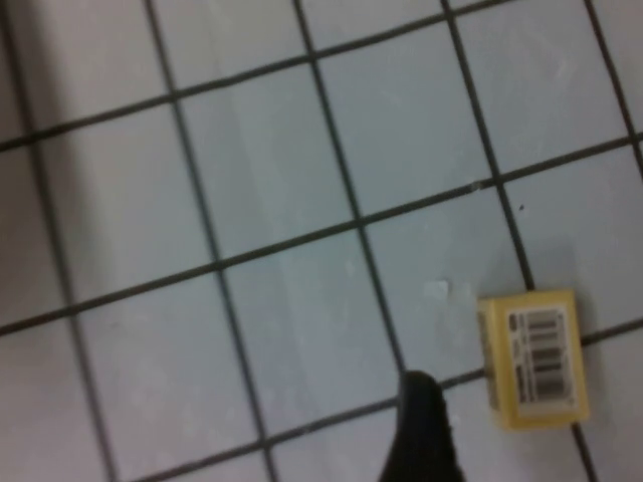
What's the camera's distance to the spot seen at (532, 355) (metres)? 0.165
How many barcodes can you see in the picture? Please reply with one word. One
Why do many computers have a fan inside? The fan moves air over the hot parts to keep them from overheating.
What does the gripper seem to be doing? Possibly reaching for a small yellow box
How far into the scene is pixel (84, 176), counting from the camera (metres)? 0.170
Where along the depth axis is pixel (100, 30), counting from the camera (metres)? 0.173
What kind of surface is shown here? It is a surface of pale square tiles with dark grout lines.
